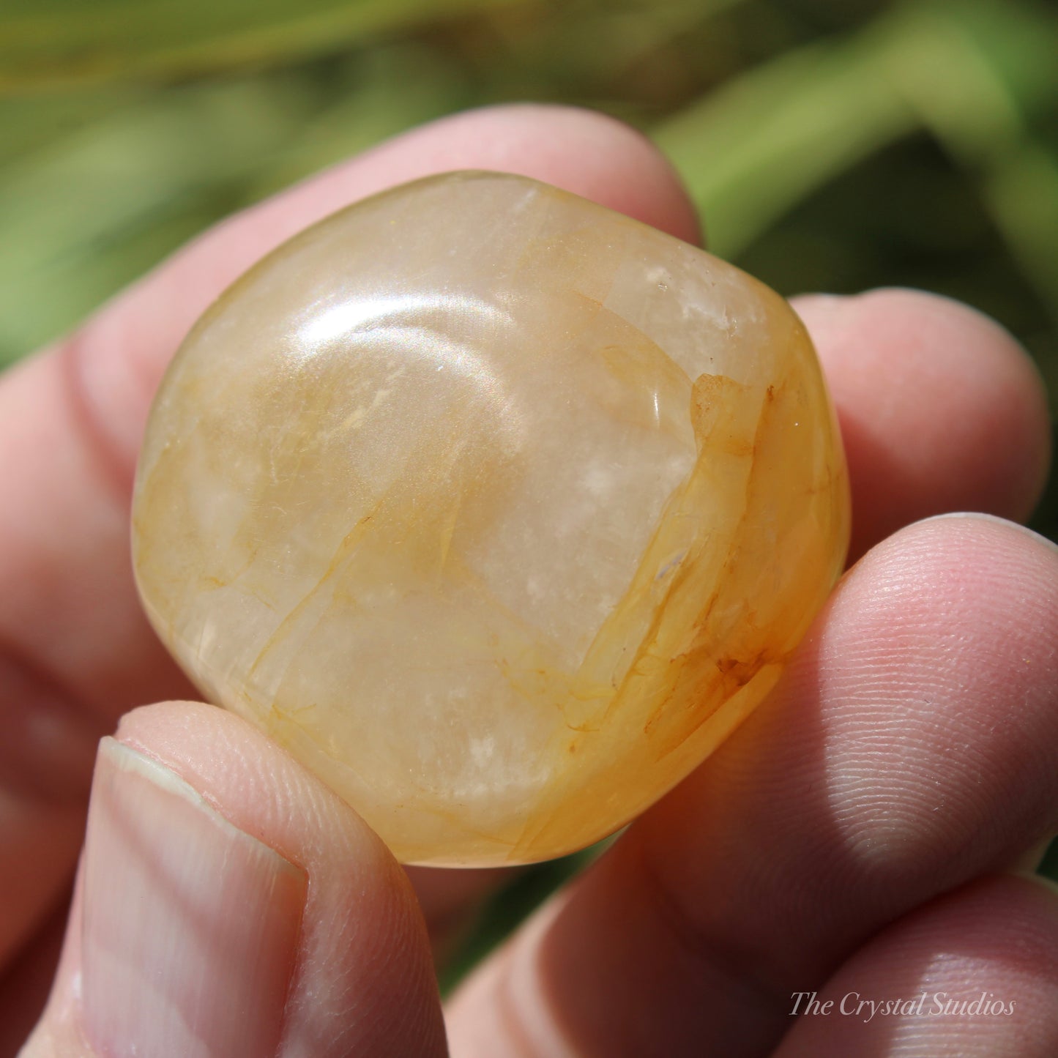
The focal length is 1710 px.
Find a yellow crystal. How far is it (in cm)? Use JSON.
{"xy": [492, 511], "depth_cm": 9.4}
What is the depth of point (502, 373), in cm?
9.5
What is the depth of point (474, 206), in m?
0.101
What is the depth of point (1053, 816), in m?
0.100
